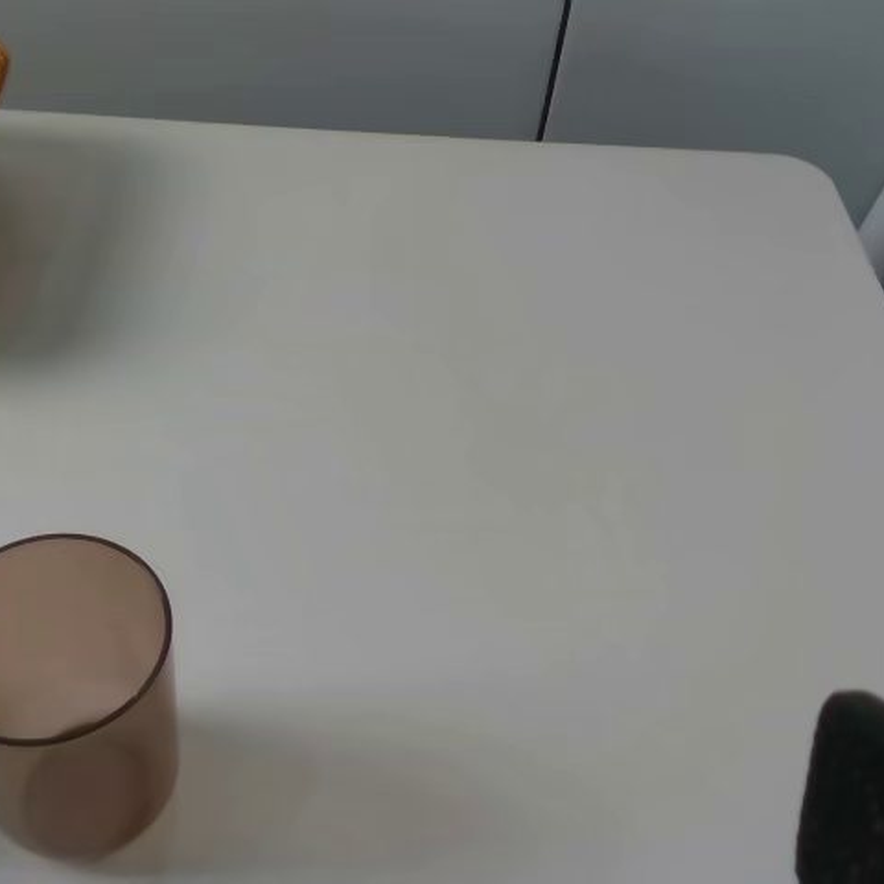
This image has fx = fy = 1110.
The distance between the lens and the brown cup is 38 centimetres.
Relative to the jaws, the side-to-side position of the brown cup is 10 centimetres left.
